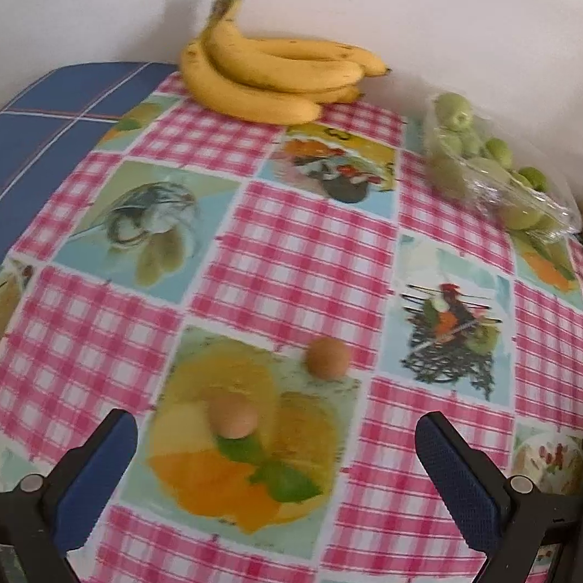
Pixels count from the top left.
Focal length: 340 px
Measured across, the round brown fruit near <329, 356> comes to 1.0in.
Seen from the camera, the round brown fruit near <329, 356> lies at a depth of 7.2in.
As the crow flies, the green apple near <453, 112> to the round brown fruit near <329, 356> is 10.9in.
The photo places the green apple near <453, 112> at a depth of 10.0in.
